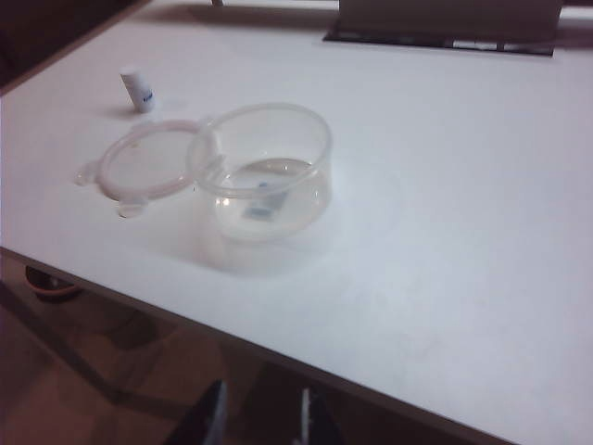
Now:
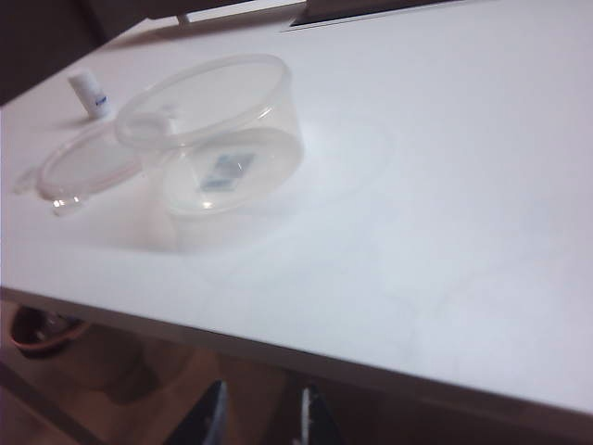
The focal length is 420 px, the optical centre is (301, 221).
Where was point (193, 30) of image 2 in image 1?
[227, 17]
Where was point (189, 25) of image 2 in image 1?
[222, 9]
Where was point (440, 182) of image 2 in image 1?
[437, 246]
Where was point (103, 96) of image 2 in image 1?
[150, 93]
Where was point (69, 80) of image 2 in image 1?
[122, 76]
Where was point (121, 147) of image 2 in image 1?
[171, 154]
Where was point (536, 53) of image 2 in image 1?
[532, 129]
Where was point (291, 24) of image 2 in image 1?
[323, 38]
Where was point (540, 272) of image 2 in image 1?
[496, 336]
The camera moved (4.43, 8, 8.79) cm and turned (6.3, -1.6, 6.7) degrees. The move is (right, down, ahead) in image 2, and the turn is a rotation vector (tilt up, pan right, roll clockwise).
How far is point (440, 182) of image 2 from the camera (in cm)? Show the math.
Match in image 1: (437, 246)
Lens distortion: small
Corrected for the turn = (437, 246) rotated by (-6.3, 1.6, -6.7) degrees = (456, 276)
Disparity in y = 276 - 182 = 94 px
Pixels from centre = 276 - 221 = 55 px
Depth = (focal length * move down - pixels from centre * move ahead) / disparity = (420 * 8 - 55 * 8.79) / 94 = (3360 - 483.45) / 94 = 2876.55 / 94 = 30.6 cm
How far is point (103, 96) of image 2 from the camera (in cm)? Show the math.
Match in image 1: (150, 93)
Lens distortion: small
Corrected for the turn = (150, 93) rotated by (-6.3, 1.6, -6.7) degrees = (156, 160)
Disparity in y = 160 - 96 = 64 px
Pixels from centre = 160 - 221 = -61 px
Depth = (focal length * move down - pixels from centre * move ahead) / disparity = (420 * 8 - (-61) * 8.79) / 64 = (3360 - (-536.19)) / 64 = 3896.19 / 64 = 60.9 cm
